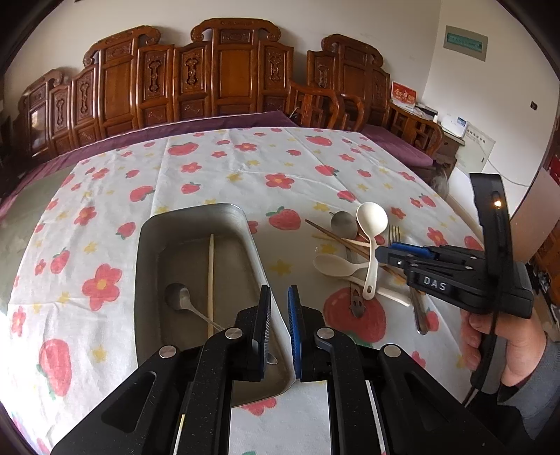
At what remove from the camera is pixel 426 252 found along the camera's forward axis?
198 millimetres

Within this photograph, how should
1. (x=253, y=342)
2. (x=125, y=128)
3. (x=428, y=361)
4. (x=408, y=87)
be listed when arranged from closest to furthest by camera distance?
(x=253, y=342)
(x=428, y=361)
(x=125, y=128)
(x=408, y=87)

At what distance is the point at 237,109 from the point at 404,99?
1334 mm

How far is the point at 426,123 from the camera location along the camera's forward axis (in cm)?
100.1

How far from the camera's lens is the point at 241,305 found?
0.219 metres

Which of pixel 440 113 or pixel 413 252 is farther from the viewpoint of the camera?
pixel 440 113

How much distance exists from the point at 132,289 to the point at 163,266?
0.170ft

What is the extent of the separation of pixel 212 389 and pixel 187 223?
0.223m

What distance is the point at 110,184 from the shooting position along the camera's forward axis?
0.348 meters

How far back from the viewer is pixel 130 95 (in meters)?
0.787

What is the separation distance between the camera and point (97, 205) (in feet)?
0.985

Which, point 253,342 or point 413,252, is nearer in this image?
point 253,342

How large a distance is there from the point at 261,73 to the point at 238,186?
1.055 metres

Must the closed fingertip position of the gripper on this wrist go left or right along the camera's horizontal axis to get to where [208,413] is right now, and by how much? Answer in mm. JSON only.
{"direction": "left", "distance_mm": 19}

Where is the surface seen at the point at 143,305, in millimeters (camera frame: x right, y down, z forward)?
(-126, 62, 163)

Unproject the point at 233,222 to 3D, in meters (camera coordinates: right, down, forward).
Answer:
(-0.056, -0.019, 0.259)

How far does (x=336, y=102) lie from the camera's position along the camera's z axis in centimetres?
69.9

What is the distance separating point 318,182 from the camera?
1.348 ft

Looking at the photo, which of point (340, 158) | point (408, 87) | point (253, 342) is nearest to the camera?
point (253, 342)

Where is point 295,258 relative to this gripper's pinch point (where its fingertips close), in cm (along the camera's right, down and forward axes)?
(2.0, -0.9, 14.2)

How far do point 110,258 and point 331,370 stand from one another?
0.999 feet

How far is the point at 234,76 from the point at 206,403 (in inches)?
52.70

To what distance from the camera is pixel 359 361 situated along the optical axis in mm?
62

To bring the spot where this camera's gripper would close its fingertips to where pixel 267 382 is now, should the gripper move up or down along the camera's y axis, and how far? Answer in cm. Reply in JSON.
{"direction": "down", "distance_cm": 9.9}

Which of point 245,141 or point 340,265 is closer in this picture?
point 340,265

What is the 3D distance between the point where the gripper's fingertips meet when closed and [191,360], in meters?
0.071

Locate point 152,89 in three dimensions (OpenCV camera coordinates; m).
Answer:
(-0.708, -0.829, 0.824)
